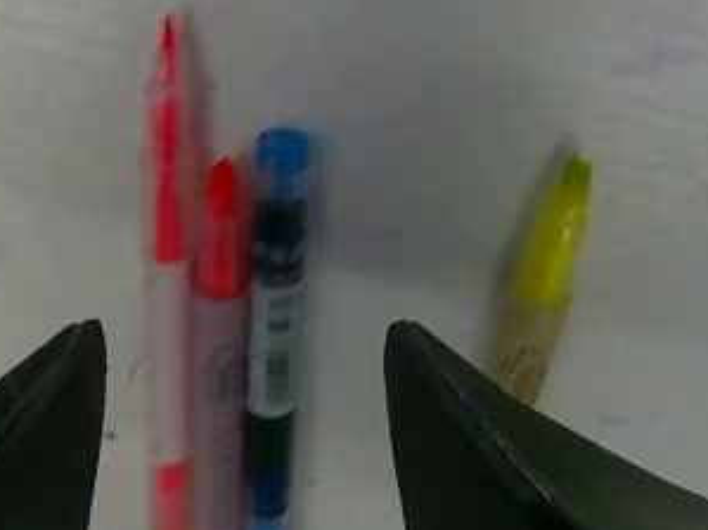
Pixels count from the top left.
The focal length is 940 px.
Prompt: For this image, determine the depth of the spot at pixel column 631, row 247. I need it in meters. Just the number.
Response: 0.168

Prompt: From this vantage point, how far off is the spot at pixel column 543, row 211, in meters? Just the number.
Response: 0.163

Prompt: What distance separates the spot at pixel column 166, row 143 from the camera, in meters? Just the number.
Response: 0.164

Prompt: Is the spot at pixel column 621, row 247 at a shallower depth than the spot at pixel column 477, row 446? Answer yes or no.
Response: no

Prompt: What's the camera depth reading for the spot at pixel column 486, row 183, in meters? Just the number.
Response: 0.164

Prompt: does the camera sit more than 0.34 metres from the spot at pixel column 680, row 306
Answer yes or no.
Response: no

